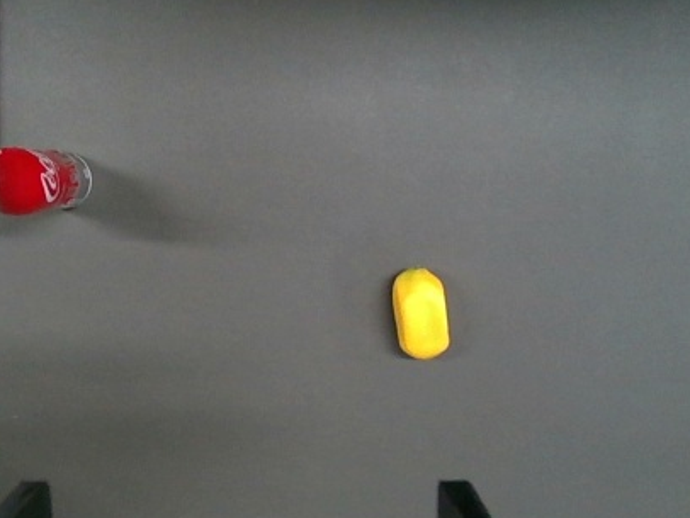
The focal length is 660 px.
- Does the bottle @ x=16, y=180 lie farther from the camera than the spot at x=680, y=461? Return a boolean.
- False
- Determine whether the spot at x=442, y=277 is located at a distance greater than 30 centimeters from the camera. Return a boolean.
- True
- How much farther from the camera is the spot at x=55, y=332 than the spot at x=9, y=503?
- 47.1 centimeters
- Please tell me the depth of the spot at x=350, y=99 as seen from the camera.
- 59.2 centimeters
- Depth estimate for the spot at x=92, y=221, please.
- 58.4 centimeters
